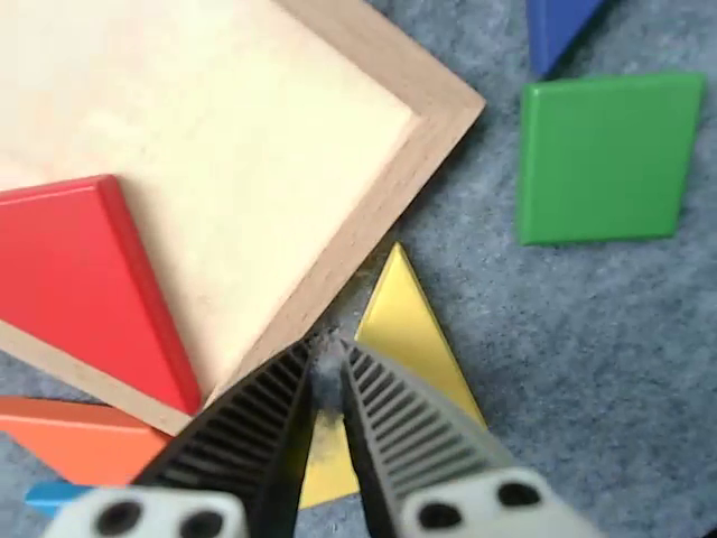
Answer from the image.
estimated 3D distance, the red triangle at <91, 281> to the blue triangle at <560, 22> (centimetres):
11.6
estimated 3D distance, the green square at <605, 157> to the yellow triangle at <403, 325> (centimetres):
5.9
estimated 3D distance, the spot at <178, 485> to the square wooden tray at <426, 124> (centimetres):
8.2
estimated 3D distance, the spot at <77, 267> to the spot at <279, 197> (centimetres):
5.1
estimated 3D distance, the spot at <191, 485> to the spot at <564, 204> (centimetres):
9.0
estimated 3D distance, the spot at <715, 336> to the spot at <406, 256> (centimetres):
8.6
